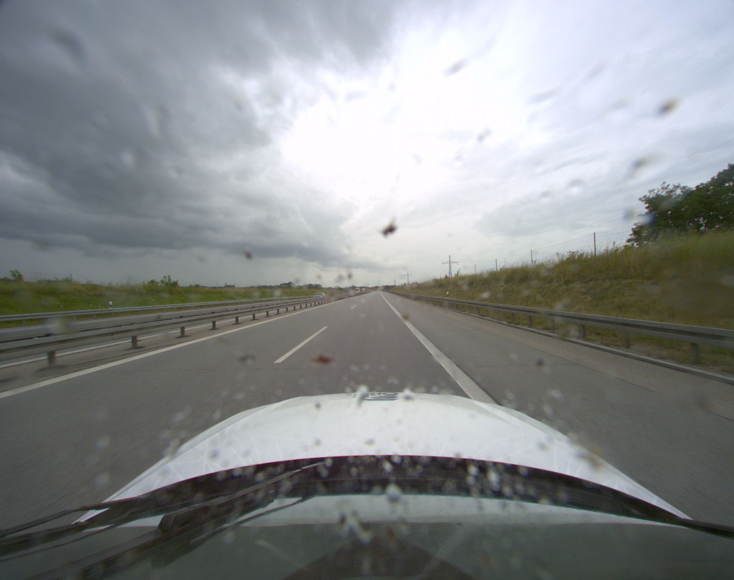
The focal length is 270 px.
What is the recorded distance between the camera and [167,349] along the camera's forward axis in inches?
297

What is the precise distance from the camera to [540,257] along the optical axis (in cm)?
1690

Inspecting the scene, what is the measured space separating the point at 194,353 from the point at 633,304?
12.5 m

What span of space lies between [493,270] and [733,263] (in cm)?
1483

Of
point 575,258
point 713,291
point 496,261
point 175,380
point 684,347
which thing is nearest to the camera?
point 175,380

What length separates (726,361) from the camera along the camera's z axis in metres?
4.78

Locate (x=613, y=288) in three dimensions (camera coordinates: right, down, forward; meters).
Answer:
(8.57, -0.01, 9.75)

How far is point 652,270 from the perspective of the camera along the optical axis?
358 inches

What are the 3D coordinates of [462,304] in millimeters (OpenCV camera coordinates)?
(6027, 1033, 18355)

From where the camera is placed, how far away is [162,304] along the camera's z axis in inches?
1141

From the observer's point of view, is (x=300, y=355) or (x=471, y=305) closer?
(x=300, y=355)

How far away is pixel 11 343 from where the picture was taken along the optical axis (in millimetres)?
5625

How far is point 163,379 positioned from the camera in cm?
487

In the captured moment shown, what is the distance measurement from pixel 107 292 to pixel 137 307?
3.87 meters

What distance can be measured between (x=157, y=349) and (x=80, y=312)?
1851 cm

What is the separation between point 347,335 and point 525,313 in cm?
688

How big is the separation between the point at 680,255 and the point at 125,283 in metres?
38.8

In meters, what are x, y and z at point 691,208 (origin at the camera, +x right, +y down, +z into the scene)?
(33.90, -8.44, 29.18)

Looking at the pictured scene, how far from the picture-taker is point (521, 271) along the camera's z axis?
17.0m

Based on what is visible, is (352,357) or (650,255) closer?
(352,357)

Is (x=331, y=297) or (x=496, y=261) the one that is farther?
(x=331, y=297)

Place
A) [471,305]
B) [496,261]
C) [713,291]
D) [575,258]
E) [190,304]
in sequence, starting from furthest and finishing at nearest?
[190,304], [496,261], [471,305], [575,258], [713,291]

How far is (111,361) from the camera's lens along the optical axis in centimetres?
634
